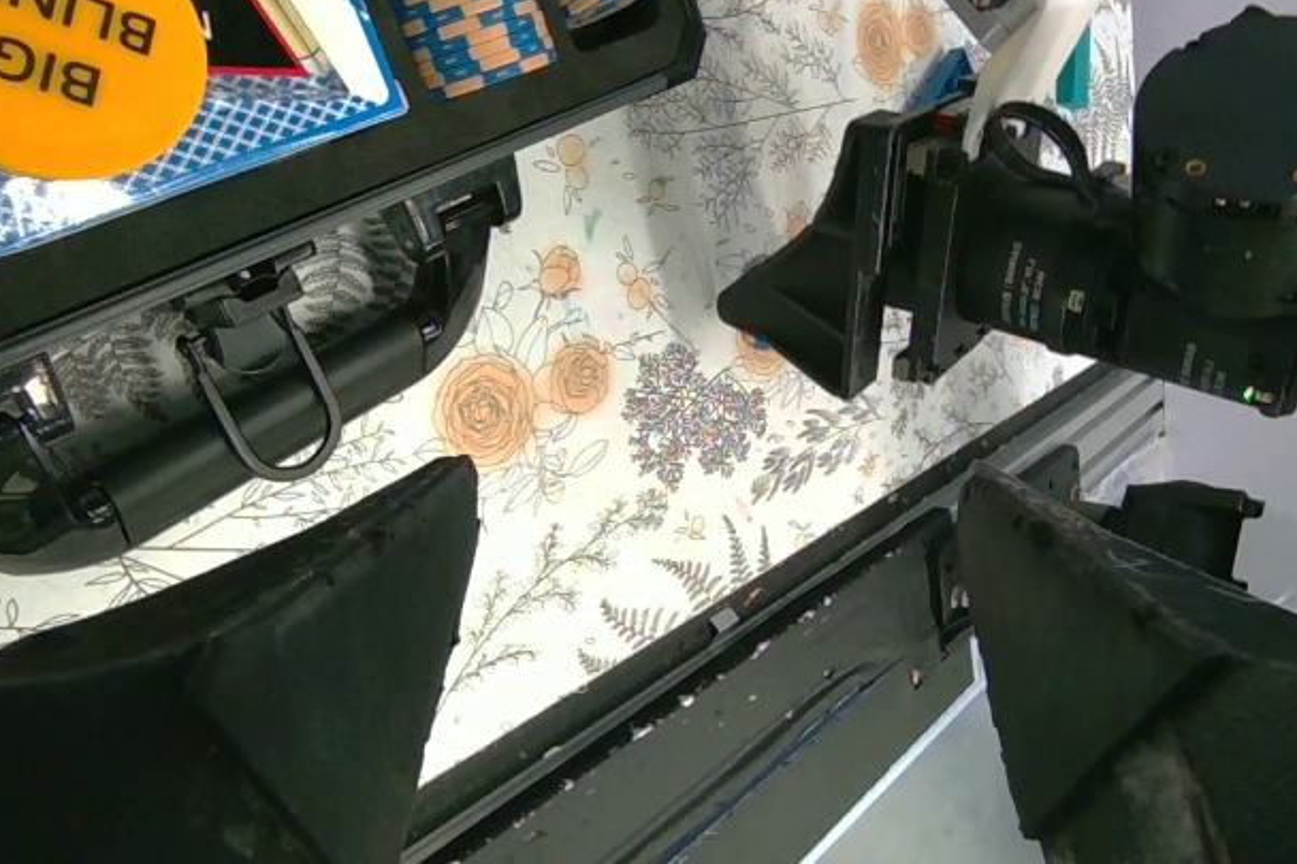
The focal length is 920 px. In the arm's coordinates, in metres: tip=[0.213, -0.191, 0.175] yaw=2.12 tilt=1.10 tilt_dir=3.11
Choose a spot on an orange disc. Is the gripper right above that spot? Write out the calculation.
Orange disc: at (30, 30)
Going straight down, the gripper lands at: (327, 420)
Offset right in the picture ≈ -0.073 m
Offset up in the picture ≈ 0.074 m
Picture right, in the arm's axes = (cos(yaw), sin(yaw)) = (cos(2.12), sin(2.12)) = (-0.522, 0.853)
Picture up, in the arm's axes = (-sin(yaw), cos(yaw)) = (-0.853, -0.522)
Move = offset right × picture right + offset up × picture up = -0.073 × (-0.522, 0.853) + 0.074 × (-0.853, -0.522) = (-0.025, -0.101) m
Goal = tip + move = (0.213, -0.191) + (-0.025, -0.101) = (0.188, -0.292) m
Distance to move = √((-0.025)² + (-0.101)²) = 0.104 m
Lined up (within 0.02 m)? 0.104 ≥ 0.02, so no
